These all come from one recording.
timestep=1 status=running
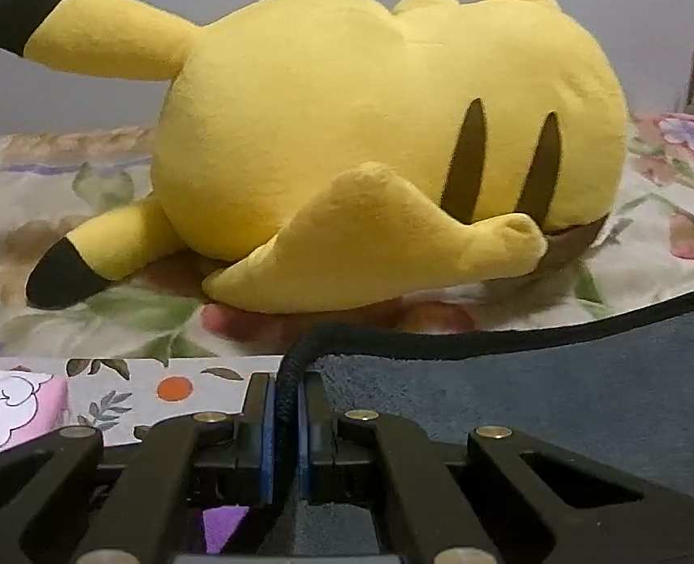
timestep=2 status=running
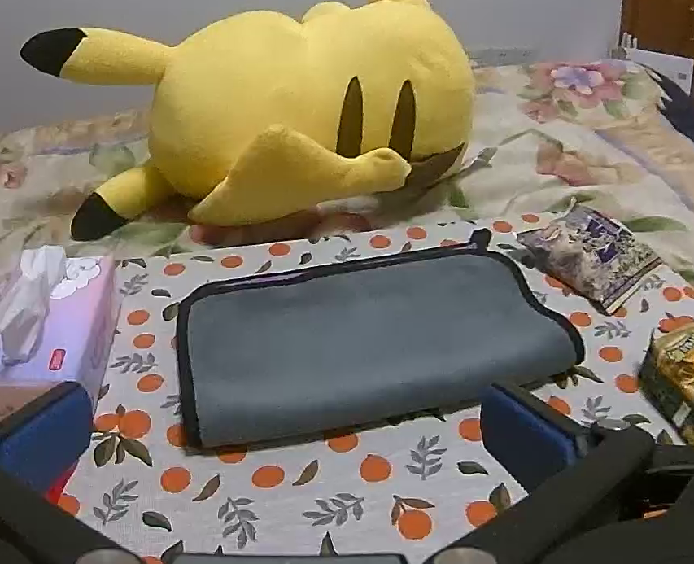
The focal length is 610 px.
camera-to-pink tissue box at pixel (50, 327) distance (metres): 0.410
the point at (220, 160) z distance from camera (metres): 0.623
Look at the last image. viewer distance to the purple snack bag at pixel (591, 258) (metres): 0.544
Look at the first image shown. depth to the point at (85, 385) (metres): 0.339
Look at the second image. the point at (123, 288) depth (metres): 0.557
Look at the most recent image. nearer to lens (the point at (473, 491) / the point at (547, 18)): point at (473, 491)
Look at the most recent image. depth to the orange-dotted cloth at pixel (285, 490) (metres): 0.374
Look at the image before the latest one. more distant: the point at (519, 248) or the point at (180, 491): point at (519, 248)
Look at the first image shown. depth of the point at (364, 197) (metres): 0.331
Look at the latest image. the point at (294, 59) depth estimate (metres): 0.640
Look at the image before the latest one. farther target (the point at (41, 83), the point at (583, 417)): point at (41, 83)
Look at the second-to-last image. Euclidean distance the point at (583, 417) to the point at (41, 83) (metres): 1.512
